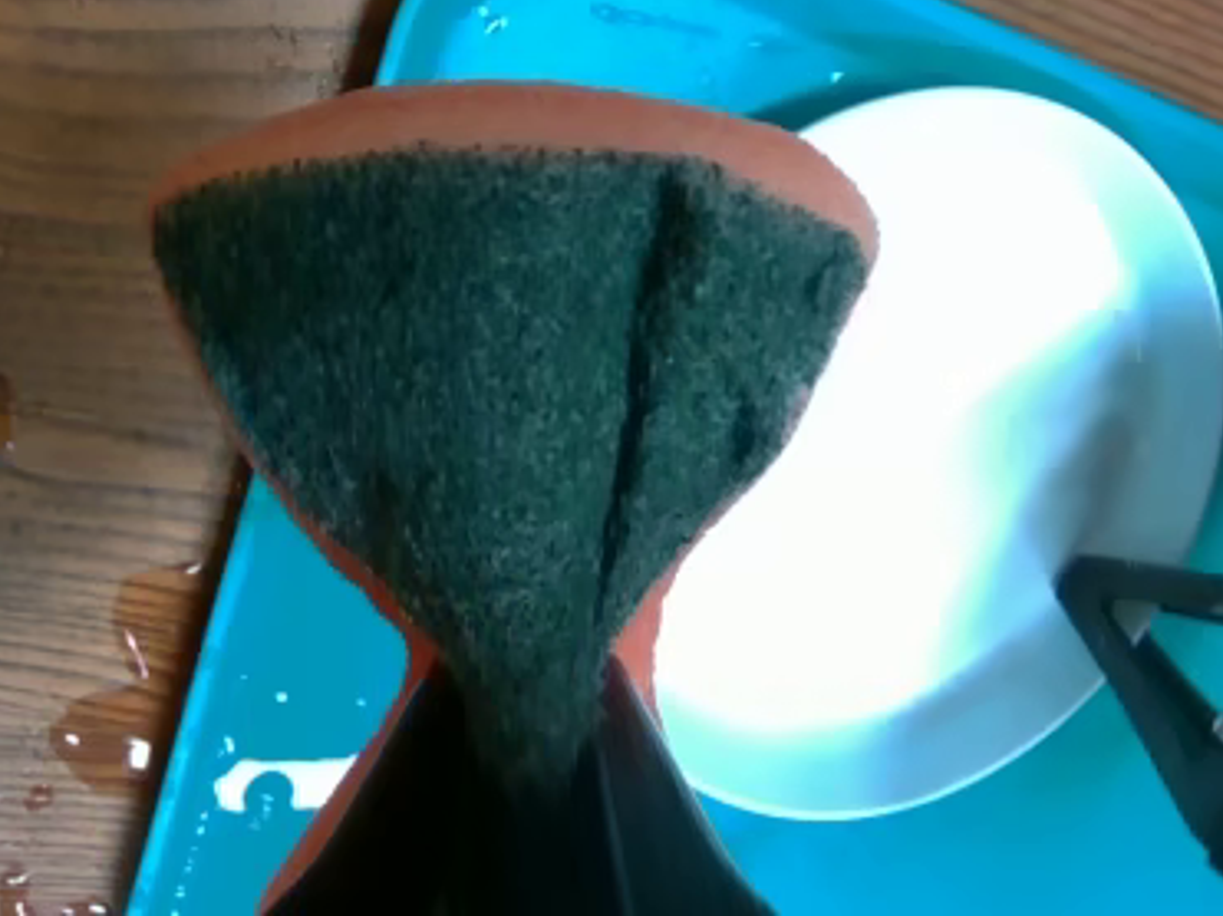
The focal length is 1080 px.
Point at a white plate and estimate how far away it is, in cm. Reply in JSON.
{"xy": [871, 657], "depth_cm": 29.3}
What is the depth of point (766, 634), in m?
0.279
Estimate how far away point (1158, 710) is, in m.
0.267
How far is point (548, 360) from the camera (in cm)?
7.5
